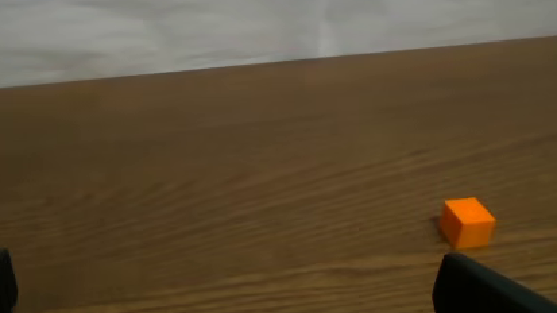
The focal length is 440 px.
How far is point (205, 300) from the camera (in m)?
0.30
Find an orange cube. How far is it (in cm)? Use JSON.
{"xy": [468, 220], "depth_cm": 31.9}
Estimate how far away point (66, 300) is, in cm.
30.0
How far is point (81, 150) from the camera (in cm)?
46.5
